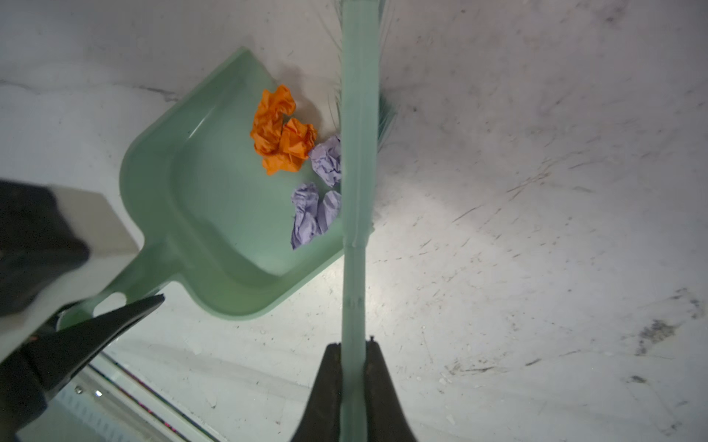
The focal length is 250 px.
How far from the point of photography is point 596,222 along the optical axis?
0.509 feet

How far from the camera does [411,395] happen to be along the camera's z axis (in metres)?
0.209

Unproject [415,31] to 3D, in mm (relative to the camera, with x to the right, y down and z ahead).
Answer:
(40, -104, 152)

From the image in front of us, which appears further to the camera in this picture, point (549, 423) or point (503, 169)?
point (549, 423)

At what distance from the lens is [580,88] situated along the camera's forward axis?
142 millimetres

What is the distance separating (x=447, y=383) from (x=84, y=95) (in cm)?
37.1

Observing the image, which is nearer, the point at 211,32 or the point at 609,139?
the point at 609,139

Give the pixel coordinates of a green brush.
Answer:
[358,153]

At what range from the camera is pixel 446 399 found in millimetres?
203

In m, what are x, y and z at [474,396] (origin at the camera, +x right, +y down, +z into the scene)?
(0.099, 0.136, 0.198)

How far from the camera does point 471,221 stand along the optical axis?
0.169 meters

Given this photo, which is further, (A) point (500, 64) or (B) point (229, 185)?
(B) point (229, 185)

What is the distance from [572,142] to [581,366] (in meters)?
0.148

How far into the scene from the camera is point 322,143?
17.6cm

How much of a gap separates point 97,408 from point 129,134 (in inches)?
12.45

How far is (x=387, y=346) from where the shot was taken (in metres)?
0.203

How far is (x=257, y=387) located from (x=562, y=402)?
0.835 feet

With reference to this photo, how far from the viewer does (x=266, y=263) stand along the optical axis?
19.7 centimetres
